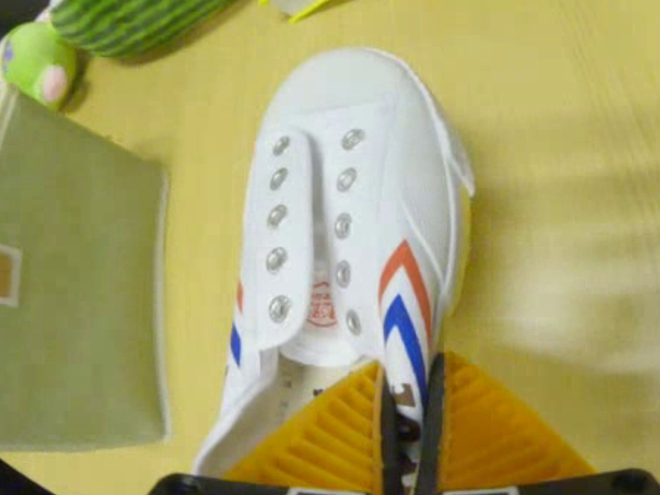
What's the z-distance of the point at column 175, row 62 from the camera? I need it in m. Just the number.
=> 0.43
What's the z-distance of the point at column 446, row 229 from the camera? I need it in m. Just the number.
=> 0.15
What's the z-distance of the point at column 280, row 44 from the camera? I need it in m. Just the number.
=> 0.37
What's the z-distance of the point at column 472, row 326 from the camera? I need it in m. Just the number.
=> 0.25
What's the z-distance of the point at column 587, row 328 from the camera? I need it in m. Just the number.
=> 0.22
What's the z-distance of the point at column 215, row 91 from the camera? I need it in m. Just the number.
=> 0.39
